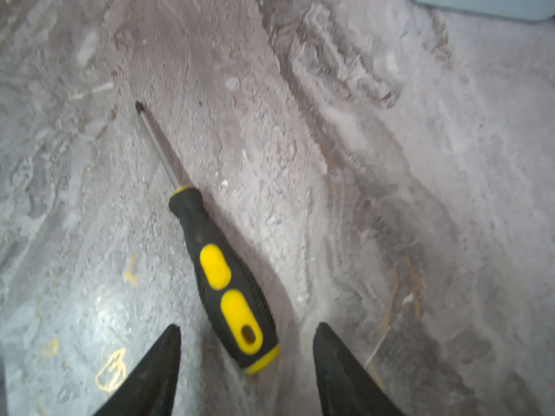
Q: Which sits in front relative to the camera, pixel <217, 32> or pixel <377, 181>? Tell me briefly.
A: Closer: pixel <377, 181>
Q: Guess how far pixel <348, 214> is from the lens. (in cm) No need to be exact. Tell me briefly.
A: 14 centimeters from the camera.
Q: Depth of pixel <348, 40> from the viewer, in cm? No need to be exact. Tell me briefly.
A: Approximately 18 centimeters.
